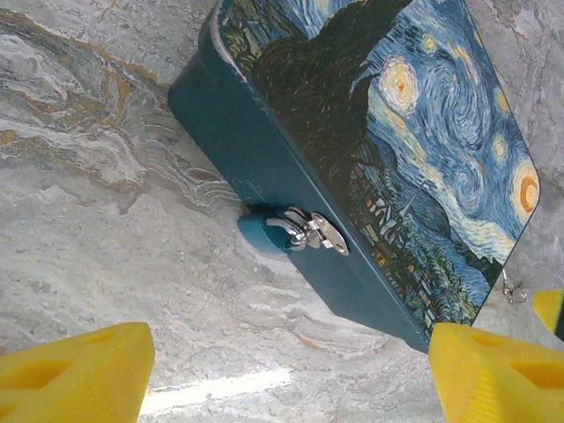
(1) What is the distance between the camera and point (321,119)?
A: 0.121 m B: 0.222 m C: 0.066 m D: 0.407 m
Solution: A
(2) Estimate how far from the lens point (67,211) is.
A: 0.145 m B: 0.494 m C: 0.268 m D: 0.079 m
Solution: A
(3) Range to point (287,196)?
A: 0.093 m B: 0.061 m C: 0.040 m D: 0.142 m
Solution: D
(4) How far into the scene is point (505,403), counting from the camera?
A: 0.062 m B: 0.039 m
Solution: A
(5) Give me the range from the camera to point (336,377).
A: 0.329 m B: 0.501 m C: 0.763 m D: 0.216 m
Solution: D
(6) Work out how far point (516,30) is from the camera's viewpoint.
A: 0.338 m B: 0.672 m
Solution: A
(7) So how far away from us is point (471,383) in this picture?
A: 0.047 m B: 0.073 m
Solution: B
